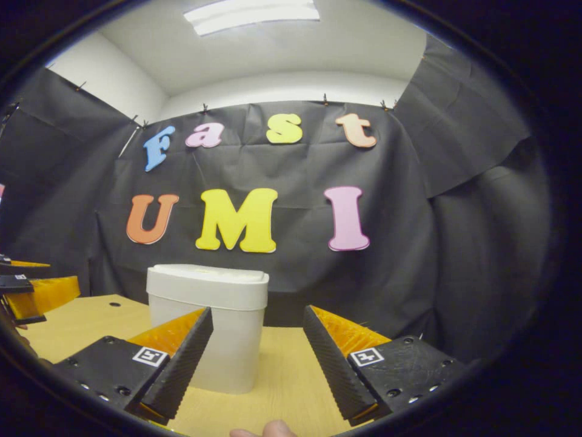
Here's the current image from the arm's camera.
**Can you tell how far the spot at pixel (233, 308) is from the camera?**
23.6cm

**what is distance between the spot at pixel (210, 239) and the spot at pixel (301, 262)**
38.9cm

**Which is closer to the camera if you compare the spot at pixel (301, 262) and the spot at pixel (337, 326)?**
the spot at pixel (337, 326)

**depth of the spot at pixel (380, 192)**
75.7cm

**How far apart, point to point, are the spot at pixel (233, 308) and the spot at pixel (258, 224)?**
55.2cm

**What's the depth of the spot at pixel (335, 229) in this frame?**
73.5cm

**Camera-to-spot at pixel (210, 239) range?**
75.2cm

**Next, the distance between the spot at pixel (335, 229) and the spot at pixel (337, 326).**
64.0cm

